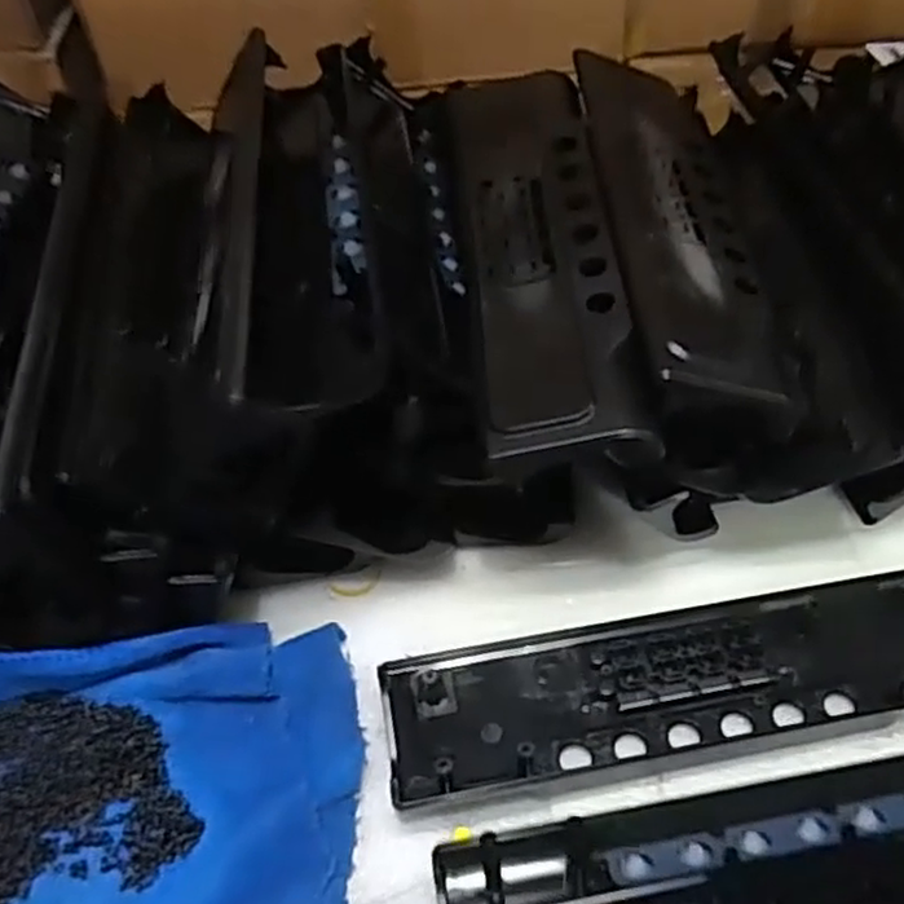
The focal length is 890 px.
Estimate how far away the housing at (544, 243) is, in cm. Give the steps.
Opposite edges: (486, 81), (575, 447)
Physical size ~ 16.6 cm
Apparent size = sqrt((575 - 486)**2 + (447 - 81)**2) = 377 px
Distance = focal length * physical size / apparent size = 890 * 16.6 / 377 = 39.2 cm
